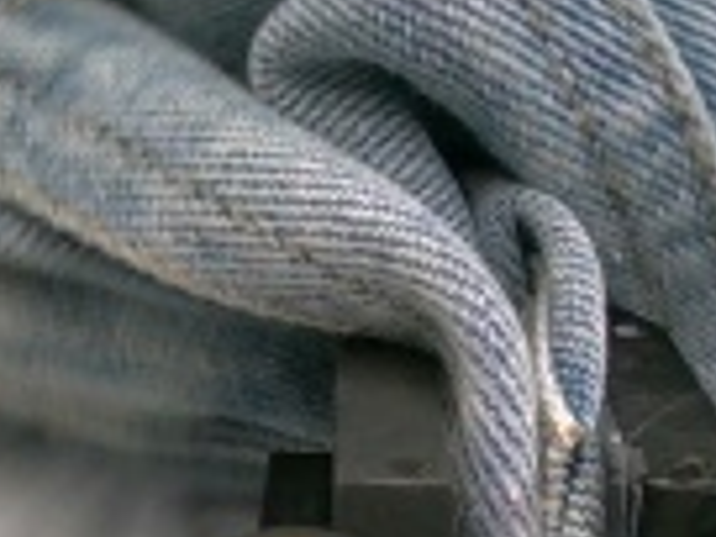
### From the camera, how far is the denim at (371, 197)?
Roughly 90 mm

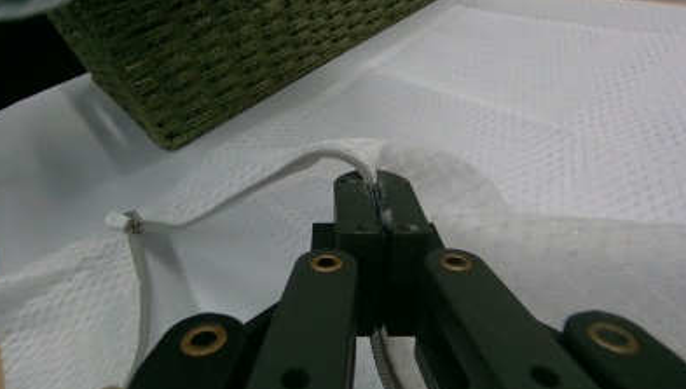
### From the camera, how far is the basket at (240, 53)?
Roughly 300 mm

